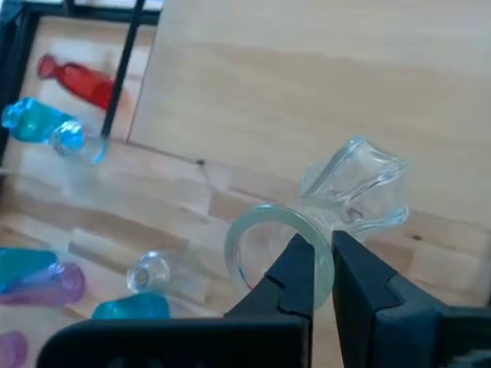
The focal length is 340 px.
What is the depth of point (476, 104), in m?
0.267
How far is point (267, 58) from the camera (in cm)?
32.9
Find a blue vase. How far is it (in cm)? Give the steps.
Pixel: (143, 305)
Opposite edges: (98, 306), (168, 306)
Apparent size = 168 - 98 = 70 px
True size ≈ 9.6 cm
Distance = focal length * true size / apparent size = 340 * 9.6 / 70 = 46.6 cm
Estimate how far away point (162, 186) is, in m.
0.533
